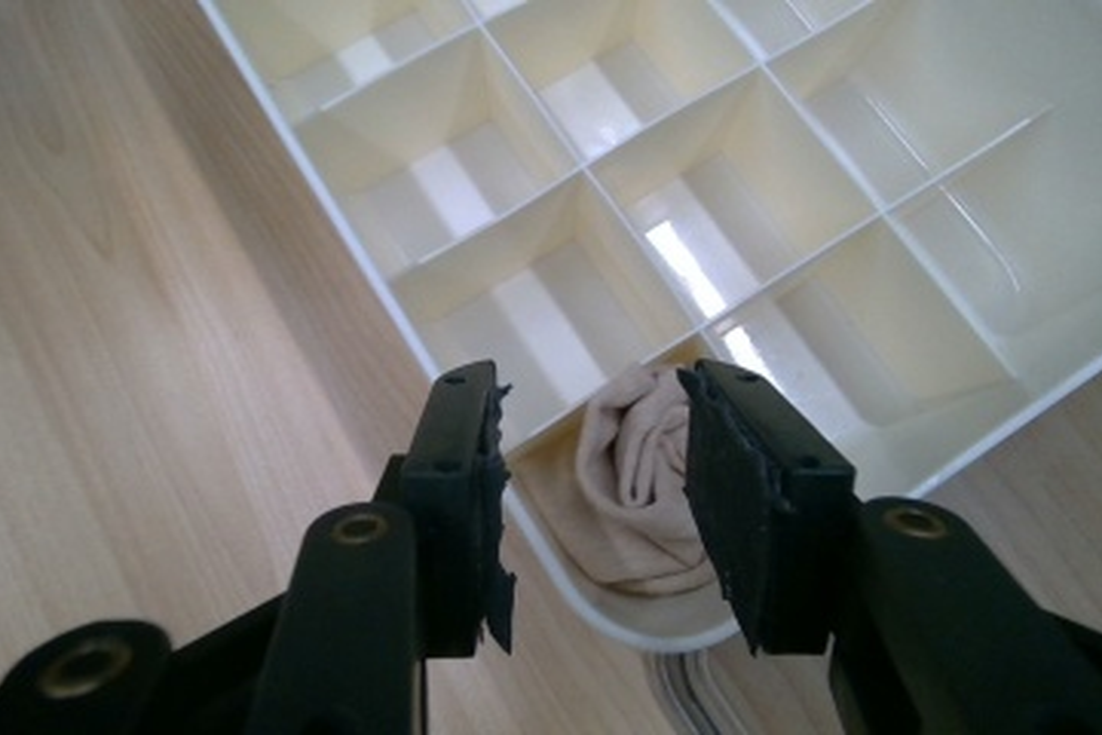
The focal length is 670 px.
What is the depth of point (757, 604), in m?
0.072
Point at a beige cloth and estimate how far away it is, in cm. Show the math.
Location: (616, 512)
Endpoints: (602, 389), (631, 592)
Apparent size = sqrt((631 - 602)**2 + (592 - 389)**2) = 205 px
Physical size ~ 5.2 cm
Distance = focal length * physical size / apparent size = 670 * 5.2 / 205 = 17.0 cm
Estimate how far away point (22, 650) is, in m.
0.214
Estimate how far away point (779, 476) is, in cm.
7.0
